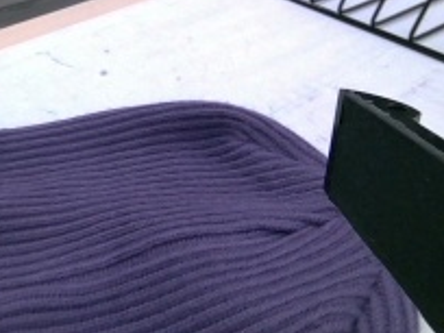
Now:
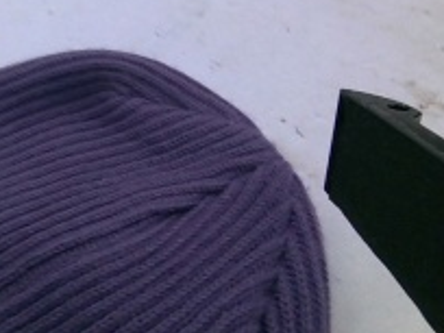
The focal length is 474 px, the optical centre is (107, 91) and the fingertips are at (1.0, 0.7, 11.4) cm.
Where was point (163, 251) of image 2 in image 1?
[268, 256]
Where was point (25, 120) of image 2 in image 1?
[154, 147]
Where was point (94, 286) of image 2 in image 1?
[208, 267]
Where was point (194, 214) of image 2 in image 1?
[297, 236]
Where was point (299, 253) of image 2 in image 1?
[391, 285]
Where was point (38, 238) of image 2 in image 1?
[162, 227]
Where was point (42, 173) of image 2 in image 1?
[166, 186]
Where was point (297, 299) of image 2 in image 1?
[387, 319]
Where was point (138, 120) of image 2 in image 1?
[252, 161]
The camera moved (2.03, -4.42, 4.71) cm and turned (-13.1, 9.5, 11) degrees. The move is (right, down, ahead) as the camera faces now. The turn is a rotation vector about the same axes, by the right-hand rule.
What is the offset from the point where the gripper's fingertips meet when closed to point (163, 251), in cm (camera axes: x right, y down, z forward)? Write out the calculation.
In image 1: (268, 256)
Lens distortion: small
With the camera's turn undone = (268, 256) rotated by (13.1, -9.5, -11) degrees = (195, 114)
Shift in y = 114 - 251 = -137 px
Pixels from centre = 114 - 91 = 23 px
Depth = (focal length × move down - pixels from centre × move ahead) / shift = (474 × (-4.42) - 23 × 4.71) / (-137) = (-2095.08 - 108.33) / (-137) = -2203.41 / (-137) = 16.1 cm
Right of the camera = (x - centre x) × depth / focal length = (163 - 107) × 16.1 / 474 = 1.9 cm
Down from the camera = (y - centre y) × depth / focal length = (251 - 91) × 16.1 / 474 = 5.4 cm
From the fingertips = (right, down, depth) - fingertips = (1.9, 5.4, 16.1) - (1.0, 0.7, 11.4) = (0.9, 4.7, 4.7) cm
Would closing now pinch that exact spot? no
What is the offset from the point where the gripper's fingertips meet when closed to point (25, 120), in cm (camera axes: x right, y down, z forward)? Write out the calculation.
In image 1: (154, 147)
Lens distortion: small
With the camera's turn undone = (154, 147) rotated by (13.1, -9.5, -11) degrees = (75, 36)
Shift in y = 36 - 120 = -84 px
Pixels from centre = 36 - 91 = -55 px
Depth = (focal length × move down - pixels from centre × move ahead) / shift = (474 × (-4.42) - (-55) × 4.71) / (-84) = (-2095.08 - (-259.05)) / (-84) = -1836.03 / (-84) = 21.9 cm
Right of the camera = (x - centre x) × depth / focal length = (25 - 107) × 21.9 / 474 = -3.8 cm
Down from the camera = (y - centre y) × depth / focal length = (120 - 91) × 21.9 / 474 = 1.3 cm
From the fingertips = (right, down, depth) - fingertips = (-3.8, 1.3, 21.9) - (1.0, 0.7, 11.4) = (-4.8, 0.6, 10.5) cm
Would closing now pinch that exact spot? no
